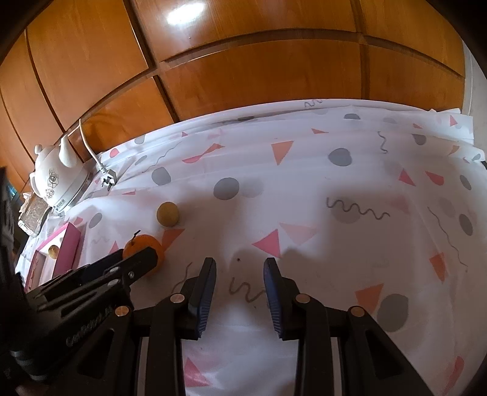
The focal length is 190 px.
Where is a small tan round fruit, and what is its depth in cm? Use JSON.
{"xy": [168, 212], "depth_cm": 18.6}
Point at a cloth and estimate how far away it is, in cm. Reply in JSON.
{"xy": [366, 204], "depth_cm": 15.2}
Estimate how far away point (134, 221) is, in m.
0.21
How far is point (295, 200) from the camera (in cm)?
17.6
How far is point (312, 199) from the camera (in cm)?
17.2
